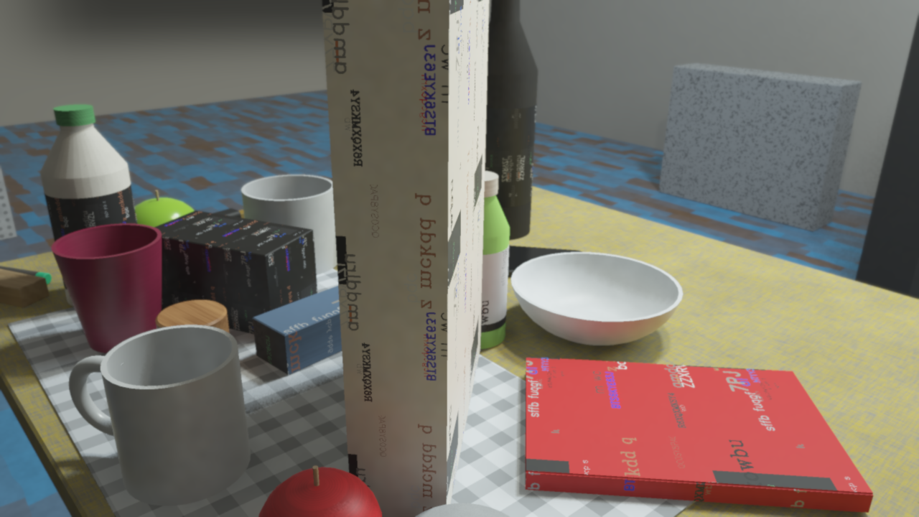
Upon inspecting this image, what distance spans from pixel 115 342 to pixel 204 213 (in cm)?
14.8

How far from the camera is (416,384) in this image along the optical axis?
1.207 feet

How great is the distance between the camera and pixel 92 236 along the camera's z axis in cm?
58.9

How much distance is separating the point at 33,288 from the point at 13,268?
0.227 feet

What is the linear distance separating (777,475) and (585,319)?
17.5 centimetres

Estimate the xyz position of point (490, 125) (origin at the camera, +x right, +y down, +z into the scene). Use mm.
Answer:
(33, -144, 774)

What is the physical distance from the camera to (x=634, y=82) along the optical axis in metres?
3.959

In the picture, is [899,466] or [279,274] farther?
[279,274]

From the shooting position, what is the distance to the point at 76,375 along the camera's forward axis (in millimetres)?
431

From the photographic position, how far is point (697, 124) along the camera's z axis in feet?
9.697

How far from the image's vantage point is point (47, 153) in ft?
12.159

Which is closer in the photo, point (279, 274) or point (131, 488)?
point (131, 488)

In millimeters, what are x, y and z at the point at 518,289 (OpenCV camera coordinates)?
(51, 27, 622)

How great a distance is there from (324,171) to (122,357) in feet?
10.122

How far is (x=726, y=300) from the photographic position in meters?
0.679

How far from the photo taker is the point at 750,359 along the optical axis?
1.891ft
